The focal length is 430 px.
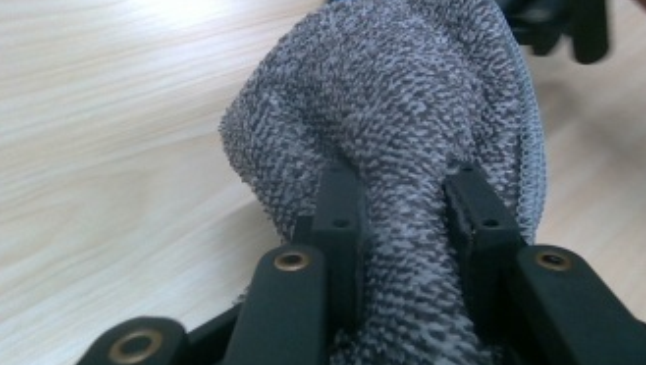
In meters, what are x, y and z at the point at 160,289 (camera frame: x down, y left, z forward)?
(0.041, 0.062, 0.171)

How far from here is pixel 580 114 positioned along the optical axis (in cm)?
26.6

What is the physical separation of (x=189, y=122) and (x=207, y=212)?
49 millimetres

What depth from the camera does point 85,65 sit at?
0.708 ft

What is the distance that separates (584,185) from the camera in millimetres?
236

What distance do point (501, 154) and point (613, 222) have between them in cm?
16.9

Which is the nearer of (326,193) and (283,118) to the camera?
(326,193)

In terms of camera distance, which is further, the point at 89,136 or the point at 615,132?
the point at 615,132

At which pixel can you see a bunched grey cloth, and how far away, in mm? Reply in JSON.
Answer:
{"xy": [403, 99], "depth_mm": 98}

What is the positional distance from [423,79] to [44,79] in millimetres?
189

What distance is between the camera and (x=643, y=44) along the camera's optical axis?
32.5 cm

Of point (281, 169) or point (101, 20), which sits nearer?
point (281, 169)

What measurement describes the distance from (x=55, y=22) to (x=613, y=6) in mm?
415

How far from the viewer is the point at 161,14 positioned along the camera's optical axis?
24.2 cm

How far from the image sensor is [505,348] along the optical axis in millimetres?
74

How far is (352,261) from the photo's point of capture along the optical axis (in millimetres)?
76

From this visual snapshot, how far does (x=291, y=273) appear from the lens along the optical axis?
0.225 ft

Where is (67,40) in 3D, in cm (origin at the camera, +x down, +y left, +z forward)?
(-7.2, 12.8, 22.1)
